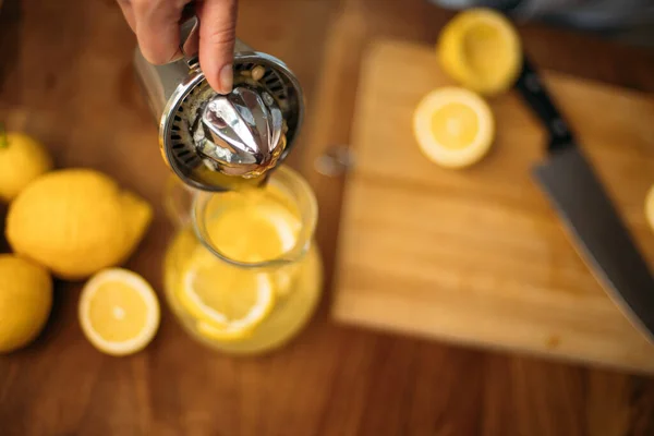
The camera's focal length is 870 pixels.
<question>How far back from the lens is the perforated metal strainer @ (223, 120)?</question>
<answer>approx. 48.5 centimeters</answer>
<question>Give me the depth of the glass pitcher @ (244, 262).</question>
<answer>approx. 54.5 centimeters</answer>
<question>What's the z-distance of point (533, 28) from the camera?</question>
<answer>approx. 71.8 centimeters</answer>
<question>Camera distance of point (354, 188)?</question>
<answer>approx. 65.1 centimeters</answer>
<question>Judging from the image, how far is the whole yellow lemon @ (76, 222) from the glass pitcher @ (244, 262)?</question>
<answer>approx. 11.1 centimeters</answer>
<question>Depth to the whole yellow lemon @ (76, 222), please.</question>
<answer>approx. 55.7 centimeters</answer>
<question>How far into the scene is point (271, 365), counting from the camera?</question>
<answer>approx. 61.2 centimeters</answer>
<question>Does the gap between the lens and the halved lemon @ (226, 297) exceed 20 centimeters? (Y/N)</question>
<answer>Y</answer>
